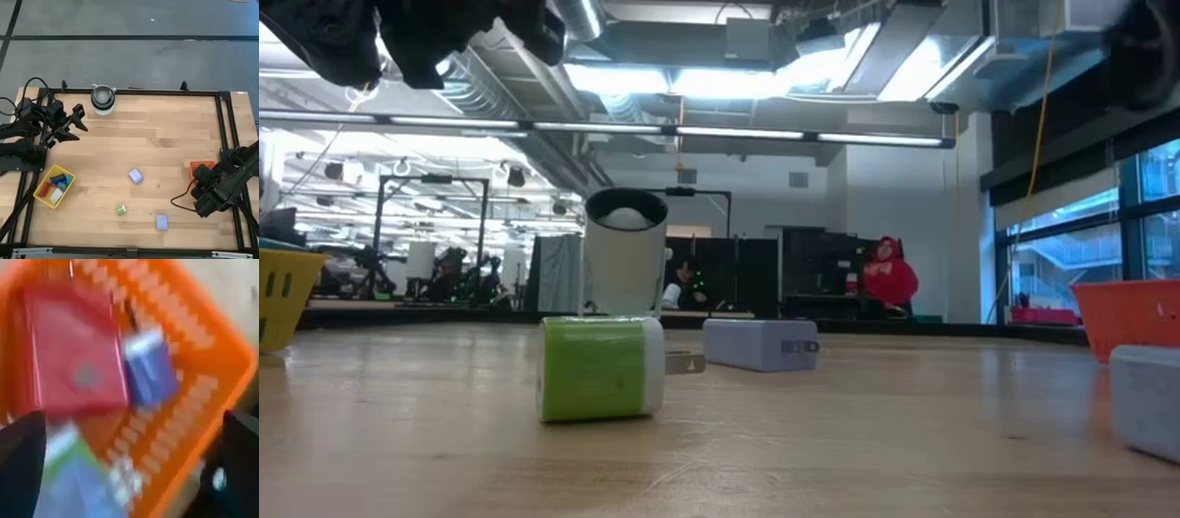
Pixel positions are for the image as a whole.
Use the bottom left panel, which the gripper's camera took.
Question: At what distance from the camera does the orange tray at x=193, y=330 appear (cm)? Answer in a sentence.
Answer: The orange tray at x=193, y=330 lies at roughly 19 cm from the camera.

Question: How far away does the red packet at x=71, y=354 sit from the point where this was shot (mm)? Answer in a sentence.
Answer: The red packet at x=71, y=354 has a depth from the camera of 150 mm.

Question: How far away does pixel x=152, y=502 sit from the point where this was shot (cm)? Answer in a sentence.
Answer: From the lens, pixel x=152, y=502 is about 17 cm away.

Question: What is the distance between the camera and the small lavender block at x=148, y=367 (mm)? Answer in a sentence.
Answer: Looking through the camera, the small lavender block at x=148, y=367 is about 181 mm away.

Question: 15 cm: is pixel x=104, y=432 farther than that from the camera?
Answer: yes

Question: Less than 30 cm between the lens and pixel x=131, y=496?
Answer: yes

